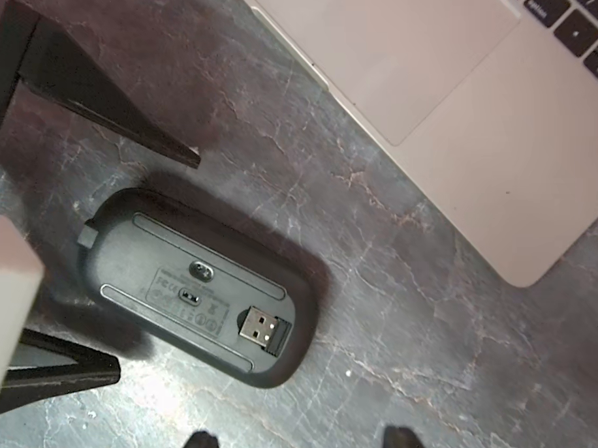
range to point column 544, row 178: 20 centimetres
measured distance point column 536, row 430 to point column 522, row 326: 4 centimetres
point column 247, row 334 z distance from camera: 20 centimetres
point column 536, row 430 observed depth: 21 centimetres
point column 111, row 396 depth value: 22 centimetres
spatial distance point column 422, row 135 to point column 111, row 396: 19 centimetres
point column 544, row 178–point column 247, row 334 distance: 15 centimetres
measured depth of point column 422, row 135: 21 centimetres
